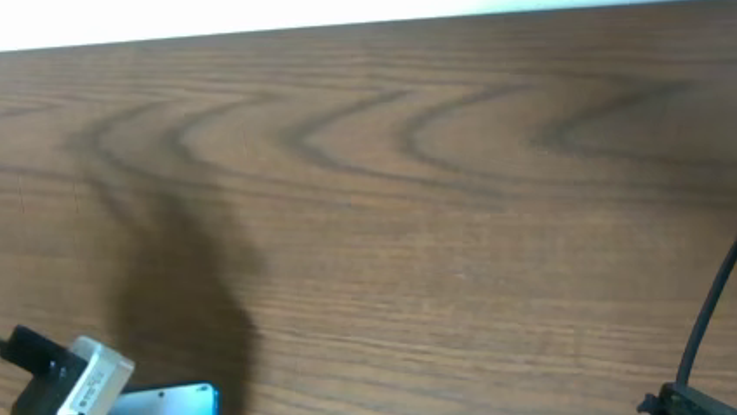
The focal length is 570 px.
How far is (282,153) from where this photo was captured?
0.461 metres

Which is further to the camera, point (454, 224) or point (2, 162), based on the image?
point (2, 162)

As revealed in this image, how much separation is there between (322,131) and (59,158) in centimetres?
25.2

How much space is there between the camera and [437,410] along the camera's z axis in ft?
1.226

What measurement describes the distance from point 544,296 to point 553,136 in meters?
0.118

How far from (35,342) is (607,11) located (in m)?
0.447

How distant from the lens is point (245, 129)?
1.561 feet

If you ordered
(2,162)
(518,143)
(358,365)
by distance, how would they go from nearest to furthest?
(358,365) → (518,143) → (2,162)

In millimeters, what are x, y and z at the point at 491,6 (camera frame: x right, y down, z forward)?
(95, -156, 454)

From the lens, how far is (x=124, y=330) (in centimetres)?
44.0

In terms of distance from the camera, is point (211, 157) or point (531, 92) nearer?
point (531, 92)

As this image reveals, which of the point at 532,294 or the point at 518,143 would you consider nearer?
the point at 532,294

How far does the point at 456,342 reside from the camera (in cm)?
38.6

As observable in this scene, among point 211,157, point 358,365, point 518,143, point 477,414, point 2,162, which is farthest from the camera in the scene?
point 2,162

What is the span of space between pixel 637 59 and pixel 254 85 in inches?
11.79

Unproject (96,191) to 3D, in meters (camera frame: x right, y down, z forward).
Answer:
(-0.240, -0.014, 0.489)

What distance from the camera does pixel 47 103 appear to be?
0.533 metres

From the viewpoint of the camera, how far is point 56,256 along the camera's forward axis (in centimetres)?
47.7

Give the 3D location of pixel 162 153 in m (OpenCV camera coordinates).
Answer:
(-0.179, -0.047, 0.486)

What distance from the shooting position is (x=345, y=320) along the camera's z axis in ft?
1.334

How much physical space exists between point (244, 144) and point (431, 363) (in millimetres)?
234

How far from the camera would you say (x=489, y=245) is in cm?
40.2

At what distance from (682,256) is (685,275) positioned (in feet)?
0.042
